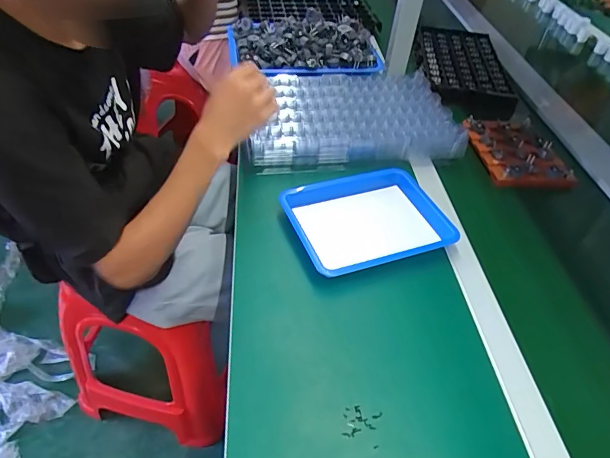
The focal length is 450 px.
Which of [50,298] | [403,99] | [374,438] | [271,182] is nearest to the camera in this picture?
[374,438]

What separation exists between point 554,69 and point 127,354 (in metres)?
1.731

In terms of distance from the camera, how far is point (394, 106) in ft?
2.663

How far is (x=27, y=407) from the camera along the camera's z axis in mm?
1089

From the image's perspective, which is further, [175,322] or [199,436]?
[199,436]

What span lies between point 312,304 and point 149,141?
0.519 m

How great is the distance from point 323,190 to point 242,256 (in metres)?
0.162

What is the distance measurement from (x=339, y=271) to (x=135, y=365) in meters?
0.872

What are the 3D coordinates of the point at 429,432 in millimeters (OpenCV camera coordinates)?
(126, 206, 456)

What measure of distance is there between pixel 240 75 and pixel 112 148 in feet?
0.786

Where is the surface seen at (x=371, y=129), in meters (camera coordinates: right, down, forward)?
(0.111, -0.168, 0.759)

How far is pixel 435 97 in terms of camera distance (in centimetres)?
83.4

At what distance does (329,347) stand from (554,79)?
164.8 centimetres

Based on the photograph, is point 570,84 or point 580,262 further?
point 570,84

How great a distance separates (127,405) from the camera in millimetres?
1020

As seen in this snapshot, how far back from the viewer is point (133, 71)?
2.657ft

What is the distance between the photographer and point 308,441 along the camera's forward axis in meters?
0.443

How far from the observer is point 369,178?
701 millimetres

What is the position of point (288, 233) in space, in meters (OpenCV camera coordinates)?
(-0.023, 0.007, 0.633)

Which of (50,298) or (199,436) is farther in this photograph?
(50,298)

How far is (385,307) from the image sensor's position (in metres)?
0.564

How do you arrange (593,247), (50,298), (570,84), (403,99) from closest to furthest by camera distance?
(403,99) < (593,247) < (50,298) < (570,84)

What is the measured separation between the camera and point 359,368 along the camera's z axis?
1.638ft
